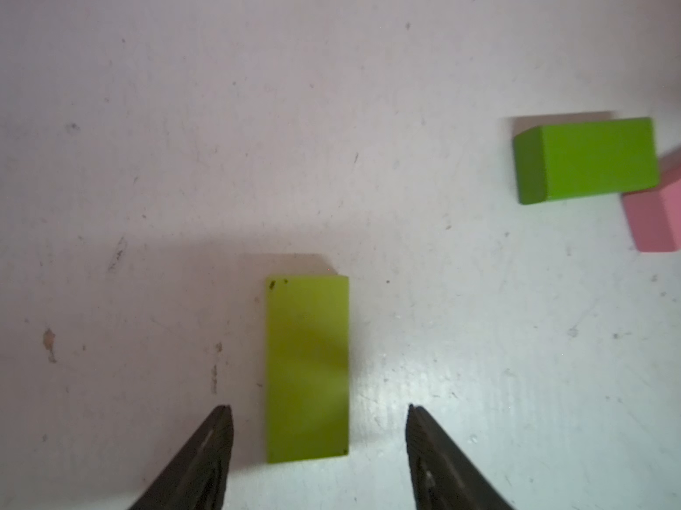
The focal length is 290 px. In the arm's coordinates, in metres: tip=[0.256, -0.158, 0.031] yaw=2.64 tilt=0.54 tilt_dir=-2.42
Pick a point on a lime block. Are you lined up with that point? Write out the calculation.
Lime block: pixel (306, 363)
Going straight down, the gripper lands at: (313, 414)
Error right in the picture ≈ -0.002 m
Error up in the picture ≈ 0.017 m
Picture right, in the arm's axes = (cos(yaw), sin(yaw)) = (cos(2.64), sin(2.64)) = (-0.877, 0.481)
Picture up, in the arm's axes = (-sin(yaw), cos(yaw)) = (-0.481, -0.877)
Move = error right * picture right + error up * picture up = -0.002 * (-0.877, 0.481) + 0.017 * (-0.481, -0.877) = (-0.006, -0.016) m
New position = tip + move = (0.256, -0.158) + (-0.006, -0.016) = (0.250, -0.174) m
Length of the move = sqrt((-0.006)^2 + (-0.016)^2) = 0.017 m
Lined up (within 0.02 m)? 0.017 < 0.02, so yes
